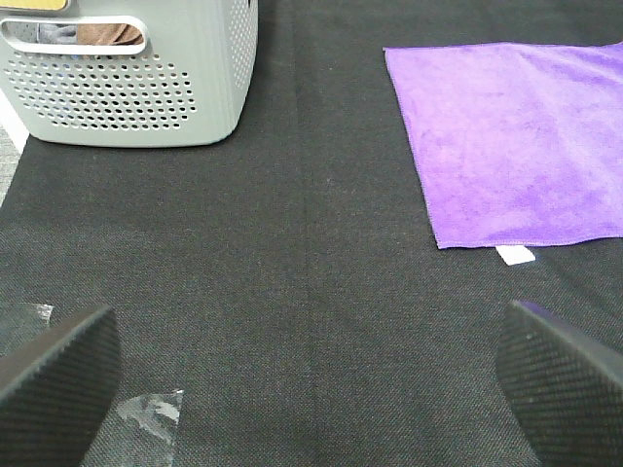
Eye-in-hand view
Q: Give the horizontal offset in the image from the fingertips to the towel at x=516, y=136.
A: right 20.0cm
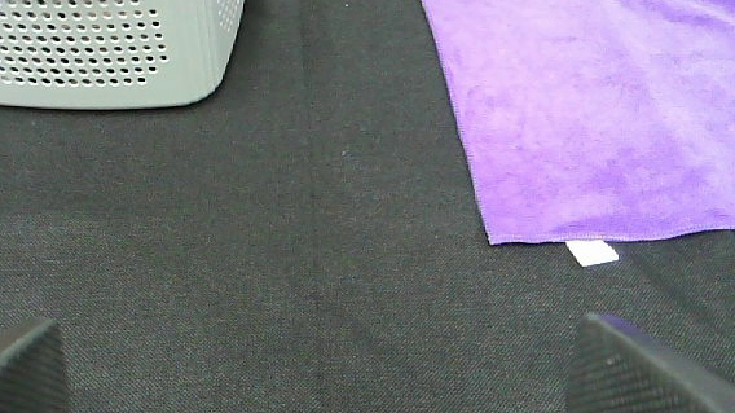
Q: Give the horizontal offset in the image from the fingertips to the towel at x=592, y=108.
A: right 19.5cm
